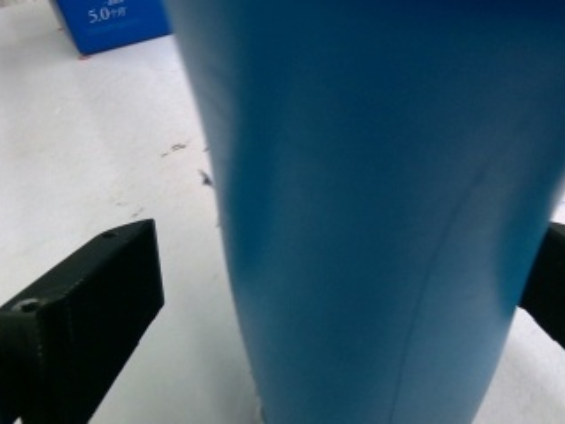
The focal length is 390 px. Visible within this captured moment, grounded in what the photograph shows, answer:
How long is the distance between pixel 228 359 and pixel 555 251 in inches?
4.64

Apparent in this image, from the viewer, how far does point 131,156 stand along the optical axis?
25.1 cm

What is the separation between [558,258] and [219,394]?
0.118m

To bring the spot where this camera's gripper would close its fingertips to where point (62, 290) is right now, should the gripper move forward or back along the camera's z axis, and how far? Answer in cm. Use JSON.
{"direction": "back", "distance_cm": 4.6}

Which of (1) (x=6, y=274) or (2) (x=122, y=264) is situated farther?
(1) (x=6, y=274)

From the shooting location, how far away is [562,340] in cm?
8.1

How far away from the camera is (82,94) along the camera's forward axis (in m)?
0.314

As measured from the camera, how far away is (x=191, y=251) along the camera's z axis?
0.628 ft

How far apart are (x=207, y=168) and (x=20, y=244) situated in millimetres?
104

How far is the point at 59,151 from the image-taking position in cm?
26.1

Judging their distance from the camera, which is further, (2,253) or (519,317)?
(2,253)

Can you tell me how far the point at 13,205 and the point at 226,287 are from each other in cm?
14.2

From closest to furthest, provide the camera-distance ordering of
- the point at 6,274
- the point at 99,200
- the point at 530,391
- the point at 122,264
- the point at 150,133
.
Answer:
the point at 122,264
the point at 530,391
the point at 6,274
the point at 99,200
the point at 150,133

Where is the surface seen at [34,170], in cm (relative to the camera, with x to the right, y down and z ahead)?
(-15.4, -2.6, 24.7)

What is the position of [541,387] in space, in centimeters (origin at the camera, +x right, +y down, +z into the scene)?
(9.3, 6.3, 13.2)

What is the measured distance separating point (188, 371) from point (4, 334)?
0.326 feet

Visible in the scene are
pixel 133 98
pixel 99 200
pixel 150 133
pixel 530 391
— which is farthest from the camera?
pixel 133 98

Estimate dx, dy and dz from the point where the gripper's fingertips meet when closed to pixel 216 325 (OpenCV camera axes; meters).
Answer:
(-0.043, 0.041, 0.050)

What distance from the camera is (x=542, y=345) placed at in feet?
0.467

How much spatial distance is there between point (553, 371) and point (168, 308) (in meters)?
0.154

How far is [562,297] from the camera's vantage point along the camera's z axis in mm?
80

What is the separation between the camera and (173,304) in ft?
0.561

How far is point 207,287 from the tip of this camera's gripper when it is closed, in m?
0.085

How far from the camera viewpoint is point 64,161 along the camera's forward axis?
0.252 m

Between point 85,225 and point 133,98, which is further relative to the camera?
point 133,98

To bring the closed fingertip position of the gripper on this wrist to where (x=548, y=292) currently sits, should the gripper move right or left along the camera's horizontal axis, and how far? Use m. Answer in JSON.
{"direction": "right", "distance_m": 0.046}

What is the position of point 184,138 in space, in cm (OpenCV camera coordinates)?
(-6.5, -4.9, 26.0)
